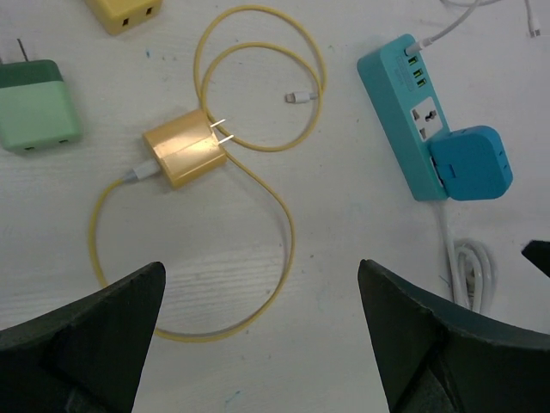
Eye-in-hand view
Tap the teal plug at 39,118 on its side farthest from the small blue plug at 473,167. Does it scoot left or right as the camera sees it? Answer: right
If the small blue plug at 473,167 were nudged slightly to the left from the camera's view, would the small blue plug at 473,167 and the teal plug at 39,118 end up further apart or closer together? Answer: closer together
